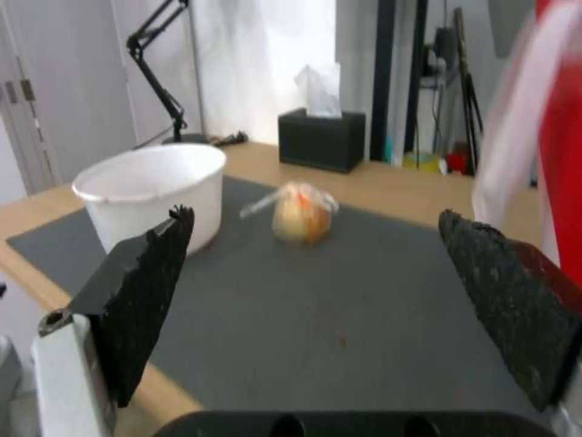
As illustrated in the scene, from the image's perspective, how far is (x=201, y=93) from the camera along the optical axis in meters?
1.085

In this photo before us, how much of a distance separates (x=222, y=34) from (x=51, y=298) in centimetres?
77.4

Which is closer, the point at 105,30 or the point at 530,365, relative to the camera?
the point at 530,365

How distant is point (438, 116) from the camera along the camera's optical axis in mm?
1690

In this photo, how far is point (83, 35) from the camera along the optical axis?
102.8 centimetres

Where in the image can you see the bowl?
(151, 188)

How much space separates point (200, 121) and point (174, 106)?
6.88 inches

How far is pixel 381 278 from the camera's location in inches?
16.43

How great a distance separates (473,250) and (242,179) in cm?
65.0

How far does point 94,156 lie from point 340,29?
942 millimetres

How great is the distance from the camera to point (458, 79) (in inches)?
95.42

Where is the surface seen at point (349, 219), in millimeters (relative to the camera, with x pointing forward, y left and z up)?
(551, -107, 0)

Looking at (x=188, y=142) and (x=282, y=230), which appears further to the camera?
(x=188, y=142)

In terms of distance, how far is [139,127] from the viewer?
4.032ft

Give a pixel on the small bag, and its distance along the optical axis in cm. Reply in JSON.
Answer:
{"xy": [301, 215], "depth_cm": 48.2}

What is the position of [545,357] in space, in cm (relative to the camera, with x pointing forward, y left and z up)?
(7.6, -6.5, -2.7)

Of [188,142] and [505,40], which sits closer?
[188,142]

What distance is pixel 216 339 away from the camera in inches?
13.85

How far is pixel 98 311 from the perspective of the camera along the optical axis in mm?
74
